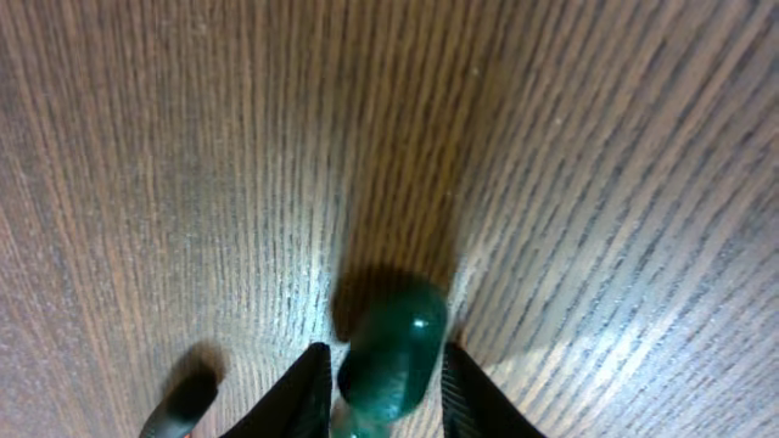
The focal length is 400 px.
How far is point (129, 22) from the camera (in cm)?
7.1
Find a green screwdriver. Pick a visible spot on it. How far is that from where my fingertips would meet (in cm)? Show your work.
Where the fingertips would meet: pixel (385, 362), depth ≈ 9.5 cm
Green screwdriver: pixel (392, 347), depth ≈ 8.5 cm
Ahead = object depth − fingertip depth = 8.5 − 9.5 = -1.0 cm
Right of the fingertips ≈ 0.2 cm
Down from the fingertips ≈ -0.7 cm
Total distance = √(ahead² + right² + down²) = √((-1.0)² + 0.2² + (-0.7)²) = 1.2 cm
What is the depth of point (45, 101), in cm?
8.4
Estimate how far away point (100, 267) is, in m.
0.11
